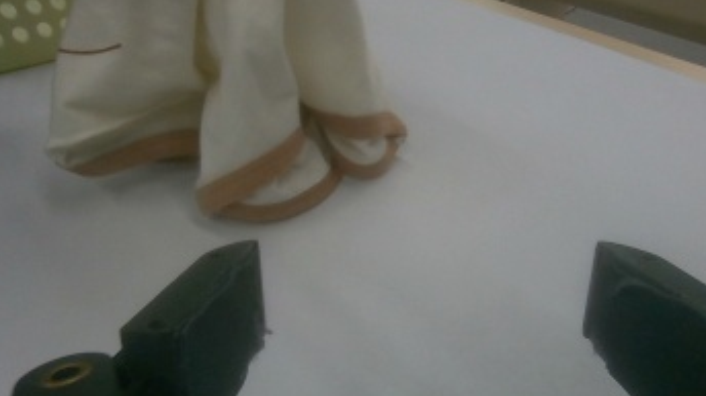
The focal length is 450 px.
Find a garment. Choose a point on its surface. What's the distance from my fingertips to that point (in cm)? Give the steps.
Where the fingertips would meet: at (420, 262), depth ≈ 11.2 cm
Garment: at (208, 74), depth ≈ 19.3 cm
Ahead = object depth − fingertip depth = 19.3 − 11.2 = 8.1 cm
Right of the fingertips ≈ -8.6 cm
Down from the fingertips ≈ -7.7 cm
Total distance = √(ahead² + right² + down²) = √(8.1² + (-8.6)² + (-7.7)²) = 14.1 cm
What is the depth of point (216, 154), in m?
0.192
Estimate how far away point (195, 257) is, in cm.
19.9
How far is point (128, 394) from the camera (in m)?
0.067
